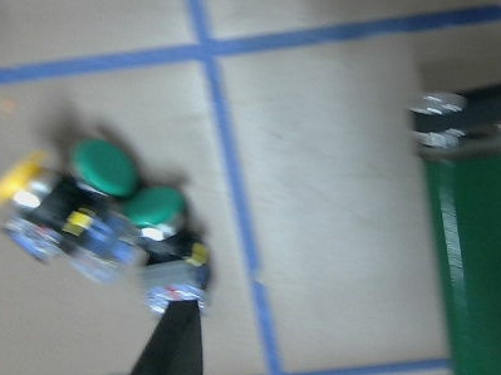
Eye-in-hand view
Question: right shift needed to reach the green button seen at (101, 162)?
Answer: no

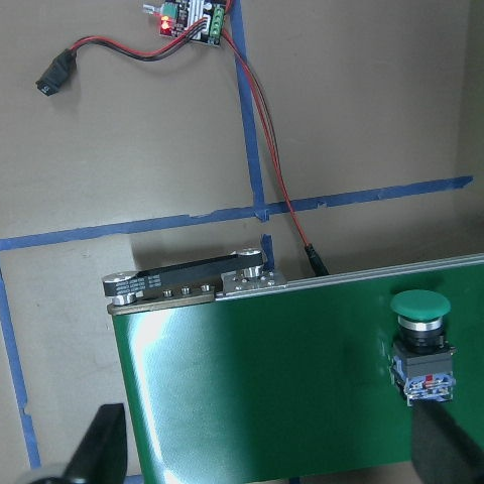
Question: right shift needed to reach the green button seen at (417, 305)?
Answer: yes

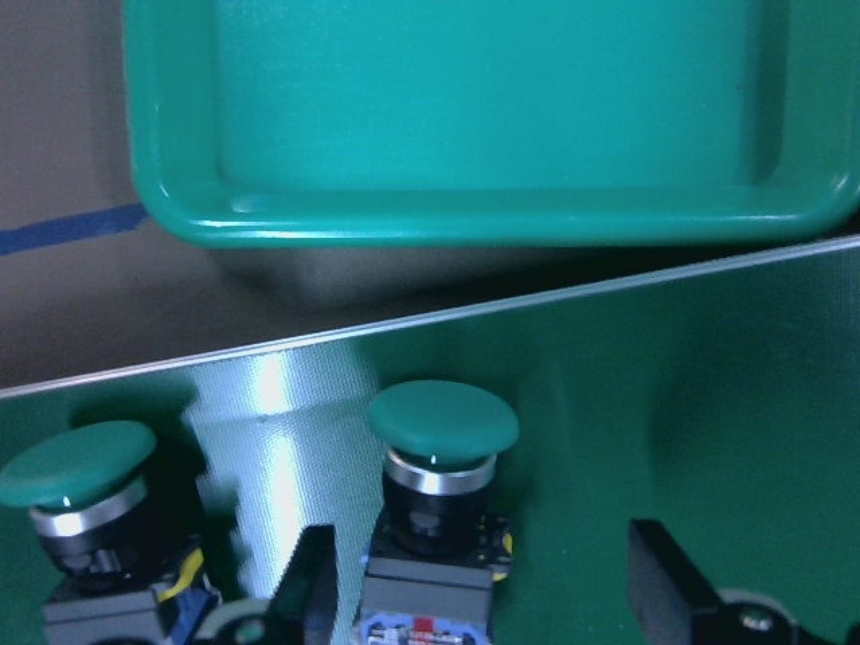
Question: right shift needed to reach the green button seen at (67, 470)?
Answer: no

